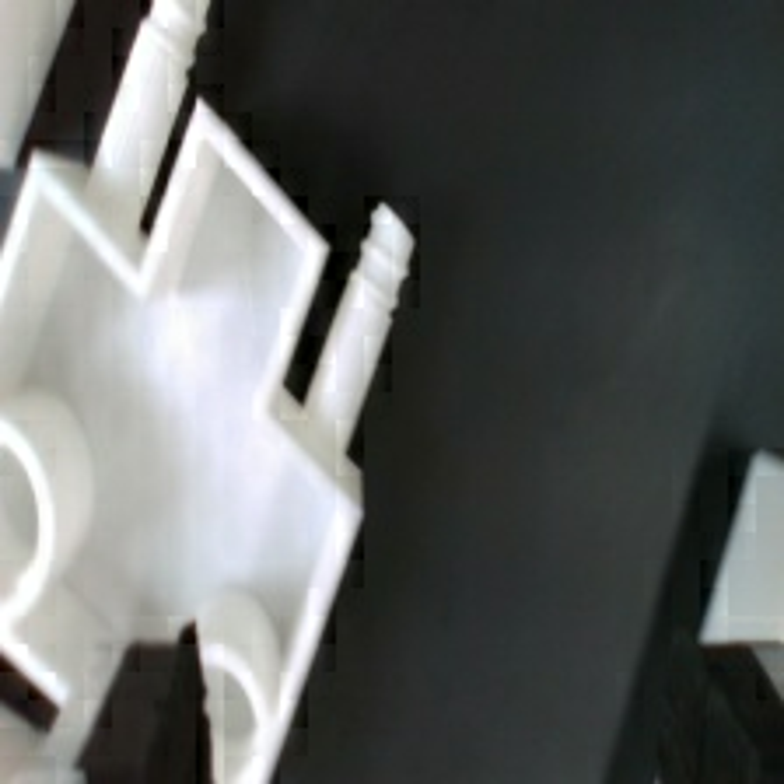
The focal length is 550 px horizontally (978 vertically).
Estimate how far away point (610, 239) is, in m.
0.19
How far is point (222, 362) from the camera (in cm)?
17.8
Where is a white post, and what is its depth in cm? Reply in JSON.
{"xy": [362, 320], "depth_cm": 16.4}
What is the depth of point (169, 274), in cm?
16.2
